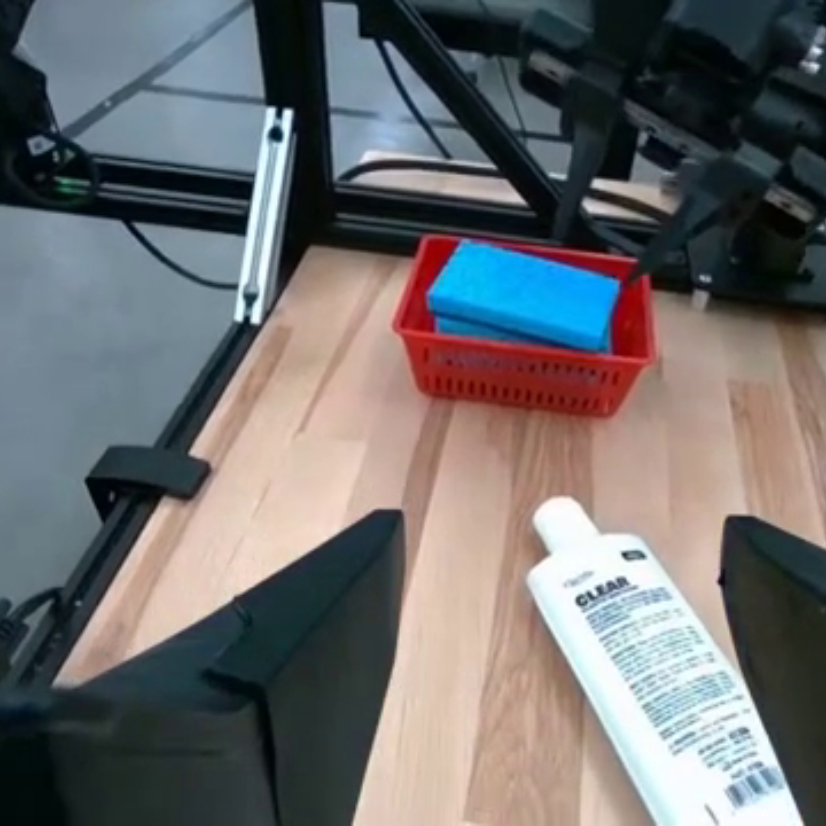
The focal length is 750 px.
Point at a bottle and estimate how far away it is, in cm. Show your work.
Position in the image: (659, 678)
Endpoints: (593, 705), (712, 640)
Span in pixels = √((712 - 593)² + (705 - 640)²) = 136 px
Actual span ≈ 6.1 cm
Depth = focal length · actual span / span in pixels = 750 · 6.1 / 136 = 33.6 cm
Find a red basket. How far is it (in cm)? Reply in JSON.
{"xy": [531, 377], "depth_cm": 44.9}
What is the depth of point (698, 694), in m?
0.306
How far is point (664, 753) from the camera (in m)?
0.289
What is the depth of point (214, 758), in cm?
5.2
